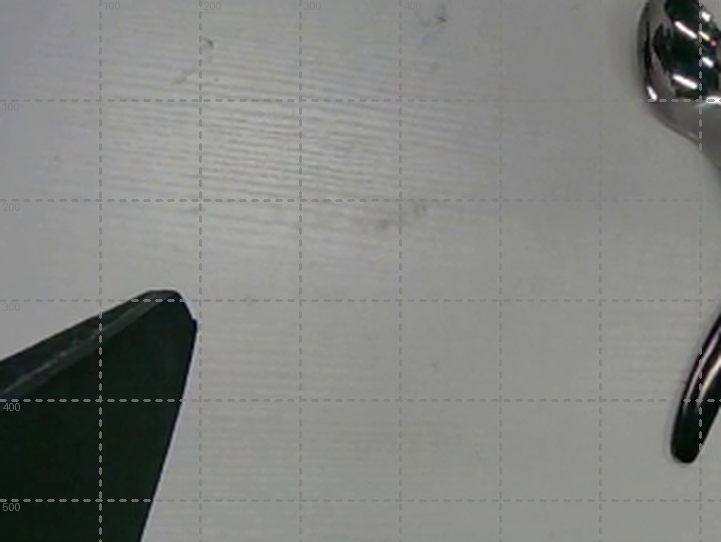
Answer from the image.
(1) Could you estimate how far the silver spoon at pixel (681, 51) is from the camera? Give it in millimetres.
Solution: 363 millimeters.
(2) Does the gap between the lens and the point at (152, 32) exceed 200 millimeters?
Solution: Yes.
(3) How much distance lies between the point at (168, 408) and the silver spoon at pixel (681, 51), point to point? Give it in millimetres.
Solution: 289 millimeters.
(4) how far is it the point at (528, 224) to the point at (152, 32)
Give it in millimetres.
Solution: 169 millimeters.
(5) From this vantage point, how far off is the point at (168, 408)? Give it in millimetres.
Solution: 149 millimeters.
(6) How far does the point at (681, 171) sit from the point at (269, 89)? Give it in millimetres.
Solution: 174 millimeters.
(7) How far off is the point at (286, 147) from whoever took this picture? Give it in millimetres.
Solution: 379 millimeters.
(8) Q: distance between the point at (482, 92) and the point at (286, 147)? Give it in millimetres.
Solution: 83 millimeters.
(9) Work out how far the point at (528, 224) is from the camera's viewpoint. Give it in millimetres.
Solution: 376 millimeters.
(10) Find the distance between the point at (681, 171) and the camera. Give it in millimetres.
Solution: 379 millimeters.
